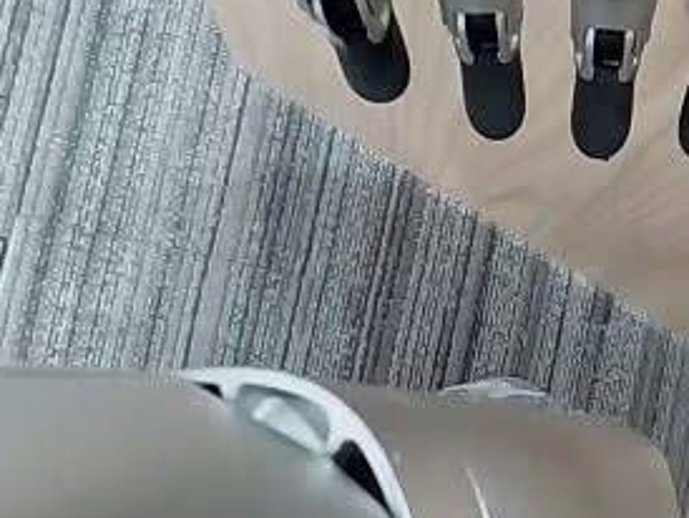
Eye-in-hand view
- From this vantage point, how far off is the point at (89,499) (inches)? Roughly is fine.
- ~3 in
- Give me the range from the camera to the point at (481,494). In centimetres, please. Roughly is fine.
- ~10 cm
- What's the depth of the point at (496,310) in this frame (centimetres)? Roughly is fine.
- ~58 cm
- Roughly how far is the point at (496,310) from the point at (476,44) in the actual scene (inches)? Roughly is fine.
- ~17 in
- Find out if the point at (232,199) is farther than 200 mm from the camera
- Yep
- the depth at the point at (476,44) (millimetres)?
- ~166 mm
